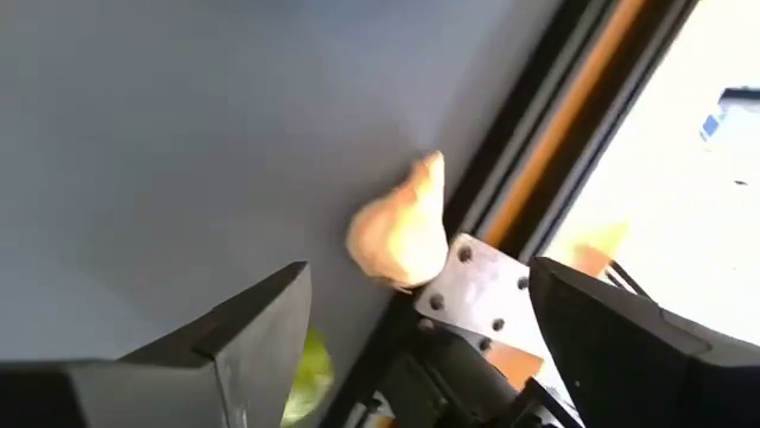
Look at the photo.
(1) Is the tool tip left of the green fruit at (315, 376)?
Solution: No.
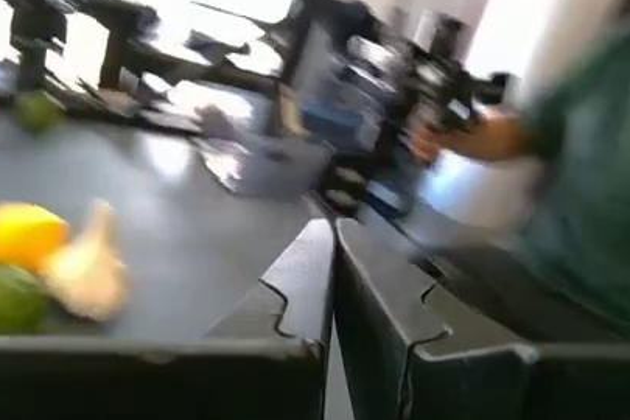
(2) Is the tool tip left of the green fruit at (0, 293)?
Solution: No.
